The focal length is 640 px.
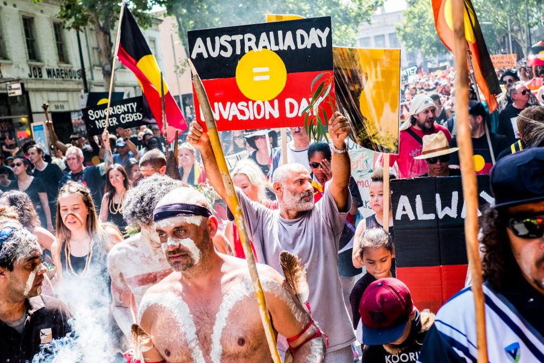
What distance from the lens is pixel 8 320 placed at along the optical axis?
11.0 feet

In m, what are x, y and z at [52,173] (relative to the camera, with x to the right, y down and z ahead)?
(-3.23, -0.12, 9.37)

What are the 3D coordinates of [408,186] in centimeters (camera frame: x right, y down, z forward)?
(87, 3, 409)

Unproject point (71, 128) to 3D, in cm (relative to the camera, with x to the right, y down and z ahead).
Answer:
(-872, -231, 2770)

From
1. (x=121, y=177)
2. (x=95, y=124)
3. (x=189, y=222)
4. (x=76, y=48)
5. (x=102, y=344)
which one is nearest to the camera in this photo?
(x=189, y=222)

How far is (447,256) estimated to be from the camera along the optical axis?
3932 millimetres

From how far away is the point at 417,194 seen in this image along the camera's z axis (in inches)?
159

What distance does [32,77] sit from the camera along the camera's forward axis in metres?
25.5

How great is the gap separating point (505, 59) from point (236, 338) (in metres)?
25.7

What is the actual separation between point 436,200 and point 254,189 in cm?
168

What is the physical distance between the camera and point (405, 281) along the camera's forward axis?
397 centimetres

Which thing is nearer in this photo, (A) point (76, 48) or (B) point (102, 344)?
(B) point (102, 344)

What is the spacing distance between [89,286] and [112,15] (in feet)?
54.2

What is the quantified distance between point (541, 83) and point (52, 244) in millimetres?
12353

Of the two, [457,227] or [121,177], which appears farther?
[121,177]

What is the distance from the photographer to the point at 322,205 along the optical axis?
4.06m

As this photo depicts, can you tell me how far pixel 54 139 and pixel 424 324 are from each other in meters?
9.61

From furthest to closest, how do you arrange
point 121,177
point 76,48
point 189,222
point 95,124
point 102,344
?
point 76,48
point 95,124
point 121,177
point 102,344
point 189,222

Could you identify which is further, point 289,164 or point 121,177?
point 121,177

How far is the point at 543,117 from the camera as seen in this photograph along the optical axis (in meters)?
4.71

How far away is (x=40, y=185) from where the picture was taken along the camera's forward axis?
8986 mm

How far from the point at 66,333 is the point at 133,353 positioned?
799mm

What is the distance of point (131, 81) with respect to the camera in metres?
35.3
